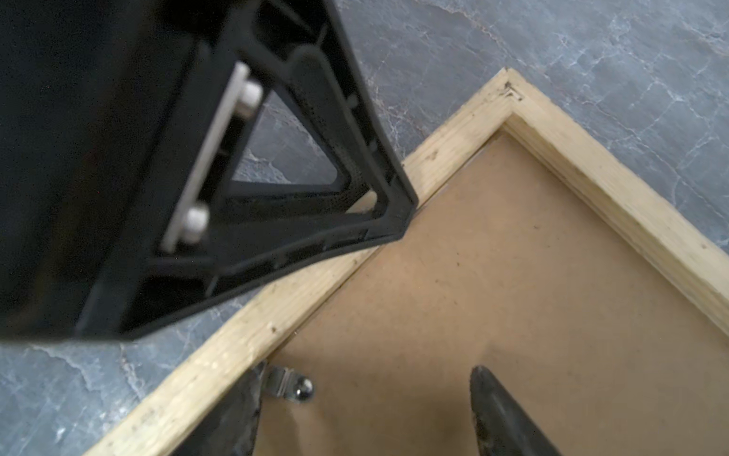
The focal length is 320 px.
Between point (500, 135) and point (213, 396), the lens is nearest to point (213, 396).
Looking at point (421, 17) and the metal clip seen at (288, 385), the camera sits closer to the metal clip seen at (288, 385).
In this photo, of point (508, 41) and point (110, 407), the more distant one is point (508, 41).
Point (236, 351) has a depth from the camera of 103 millimeters.
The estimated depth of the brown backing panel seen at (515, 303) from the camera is 113 millimeters.
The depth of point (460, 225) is 119 millimeters.
